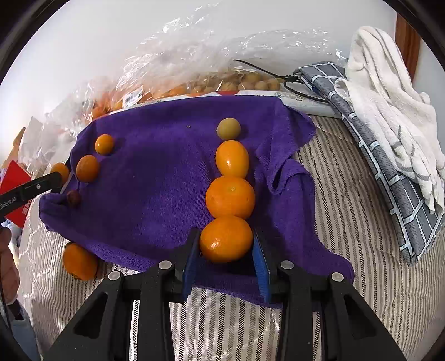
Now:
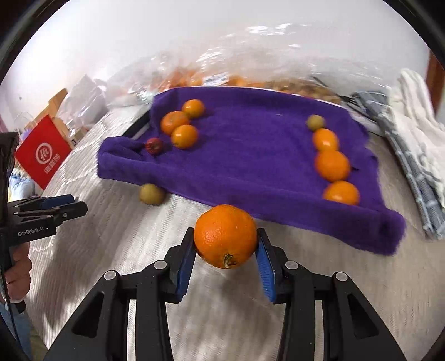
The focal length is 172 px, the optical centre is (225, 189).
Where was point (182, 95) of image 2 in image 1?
[99, 129]
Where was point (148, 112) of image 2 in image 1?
[69, 159]
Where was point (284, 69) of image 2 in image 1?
[202, 63]
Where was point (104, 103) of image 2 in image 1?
[55, 136]
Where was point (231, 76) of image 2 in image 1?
[147, 89]
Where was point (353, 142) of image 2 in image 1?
[277, 148]
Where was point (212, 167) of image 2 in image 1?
[111, 217]
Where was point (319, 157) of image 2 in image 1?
[210, 192]
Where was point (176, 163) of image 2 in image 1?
[88, 215]
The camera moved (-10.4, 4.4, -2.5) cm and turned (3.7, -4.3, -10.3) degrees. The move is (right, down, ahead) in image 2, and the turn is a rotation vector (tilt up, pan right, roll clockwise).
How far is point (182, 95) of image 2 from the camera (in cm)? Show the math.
In image 1: (99, 129)
Lens distortion: too large to triangulate
Depth by eye ≈ 28.0 cm
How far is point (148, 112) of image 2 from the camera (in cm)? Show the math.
In image 1: (69, 159)
Lens distortion: too large to triangulate
Depth by eye ≈ 24.1 cm
